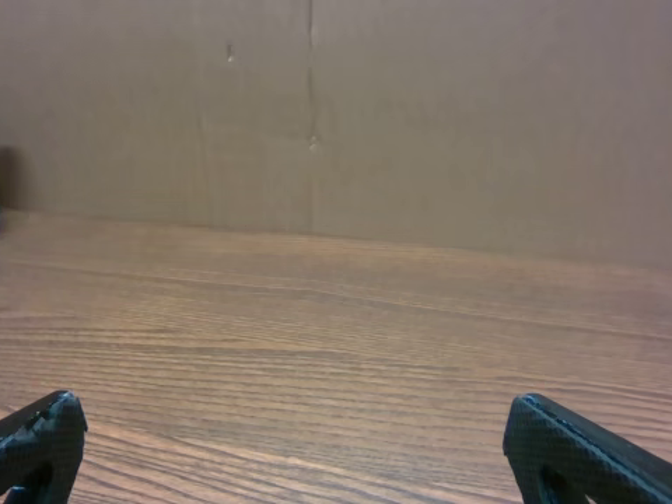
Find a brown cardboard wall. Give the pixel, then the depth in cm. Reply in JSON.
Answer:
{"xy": [410, 128], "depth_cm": 56.5}

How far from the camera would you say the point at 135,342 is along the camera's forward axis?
1.342 feet

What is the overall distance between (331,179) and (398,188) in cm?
8.8

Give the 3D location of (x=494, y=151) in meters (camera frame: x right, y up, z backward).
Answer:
(0.190, 0.121, -0.567)

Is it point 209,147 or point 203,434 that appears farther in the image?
point 209,147

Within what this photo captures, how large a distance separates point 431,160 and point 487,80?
10.8 centimetres

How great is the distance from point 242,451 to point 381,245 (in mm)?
371

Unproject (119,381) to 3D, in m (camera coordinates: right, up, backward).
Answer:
(-0.179, -0.107, -0.360)

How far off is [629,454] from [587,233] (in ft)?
1.952

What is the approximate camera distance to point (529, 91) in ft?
1.748

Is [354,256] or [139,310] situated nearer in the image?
[139,310]

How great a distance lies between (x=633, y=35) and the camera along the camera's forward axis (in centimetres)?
49.9

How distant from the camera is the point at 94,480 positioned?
278 millimetres

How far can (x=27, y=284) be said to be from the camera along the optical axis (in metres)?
0.490

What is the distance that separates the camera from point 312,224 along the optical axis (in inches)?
25.23

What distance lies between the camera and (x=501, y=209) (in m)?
0.597

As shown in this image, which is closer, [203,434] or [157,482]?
[157,482]

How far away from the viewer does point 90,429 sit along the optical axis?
314 mm
